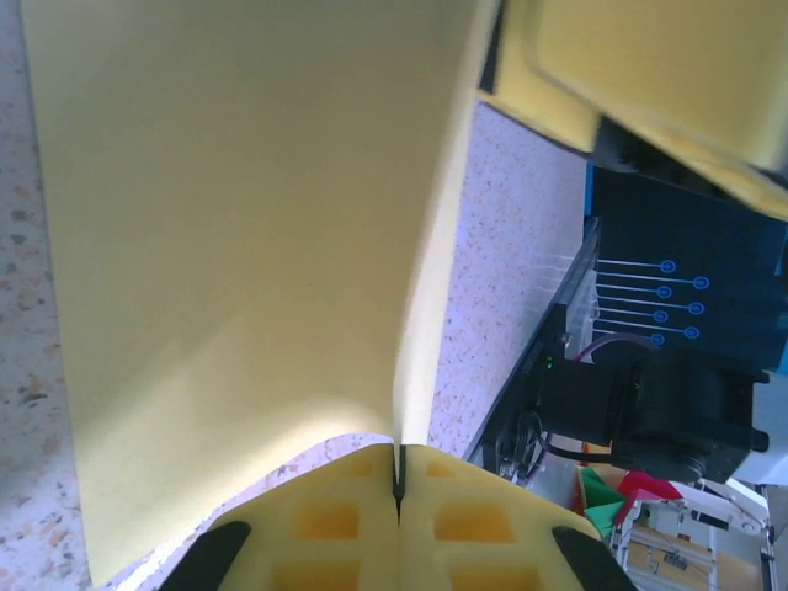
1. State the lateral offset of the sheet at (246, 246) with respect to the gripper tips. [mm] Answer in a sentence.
For the fingers to line up with the sheet at (246, 246), the hand should shift 40mm to the left.
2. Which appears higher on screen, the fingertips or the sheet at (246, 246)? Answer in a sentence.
In the photo, the sheet at (246, 246) appears higher than the fingertips.
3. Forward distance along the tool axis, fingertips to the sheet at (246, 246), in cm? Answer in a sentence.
Along the gripper's pointing direction, the sheet at (246, 246) lies ahead of the fingertips by 4.7cm.
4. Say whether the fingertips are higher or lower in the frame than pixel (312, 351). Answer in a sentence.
In the frame, the fingertips appear lower than pixel (312, 351).
